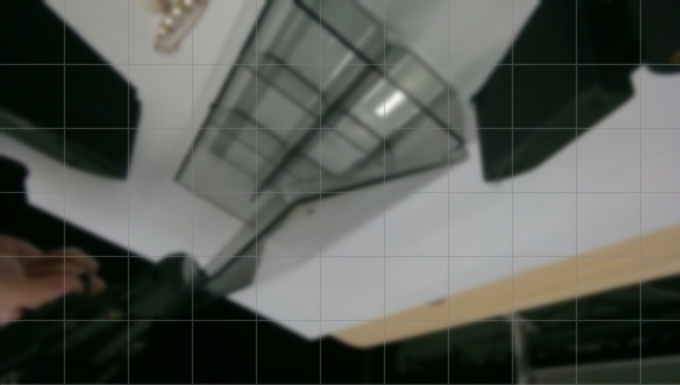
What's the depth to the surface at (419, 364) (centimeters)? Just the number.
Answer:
236.6
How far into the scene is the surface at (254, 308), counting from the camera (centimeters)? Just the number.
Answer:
54.7
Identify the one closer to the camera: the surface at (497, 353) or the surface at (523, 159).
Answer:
surface at (523, 159)
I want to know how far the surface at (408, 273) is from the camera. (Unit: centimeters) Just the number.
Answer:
37.8
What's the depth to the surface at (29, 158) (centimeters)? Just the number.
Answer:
38.1
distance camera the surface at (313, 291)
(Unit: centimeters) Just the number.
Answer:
45.7
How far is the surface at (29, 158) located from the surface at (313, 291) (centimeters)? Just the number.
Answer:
35.9
